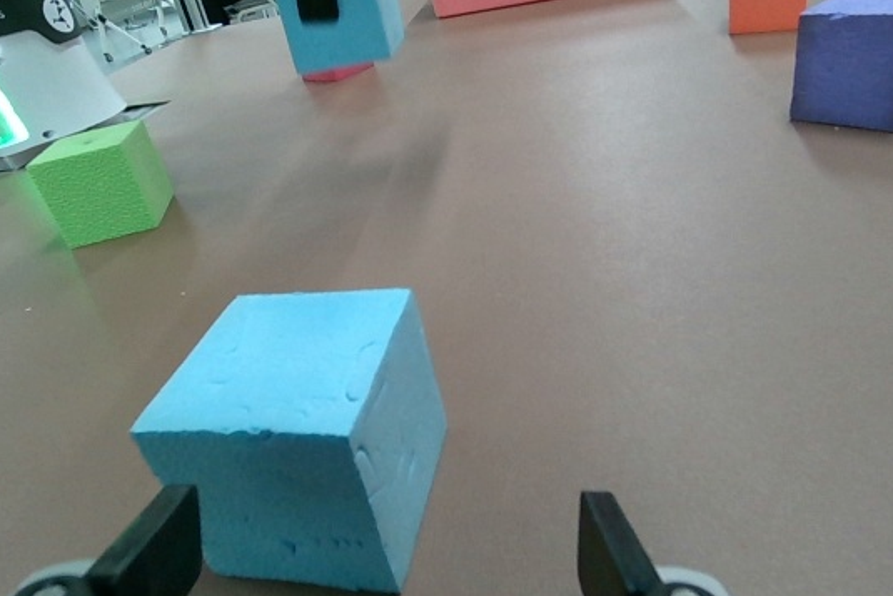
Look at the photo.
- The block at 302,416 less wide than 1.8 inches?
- No.
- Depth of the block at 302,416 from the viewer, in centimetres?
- 15.2 centimetres.
